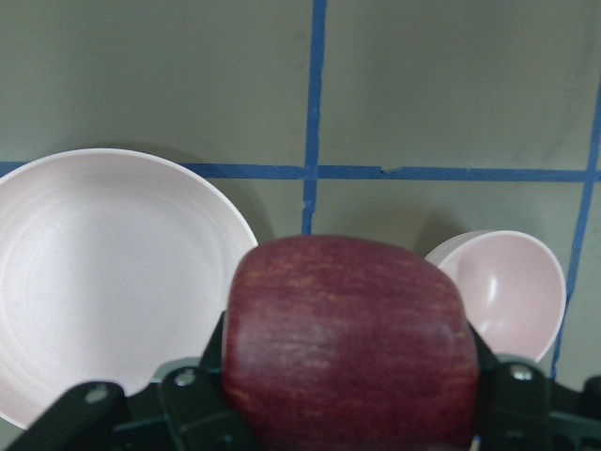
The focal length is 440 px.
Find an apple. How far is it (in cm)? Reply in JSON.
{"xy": [349, 348], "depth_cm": 10.7}
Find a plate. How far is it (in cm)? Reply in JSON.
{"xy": [122, 246], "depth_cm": 29.9}
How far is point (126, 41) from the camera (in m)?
0.28
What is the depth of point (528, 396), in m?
0.10
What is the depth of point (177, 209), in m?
0.30
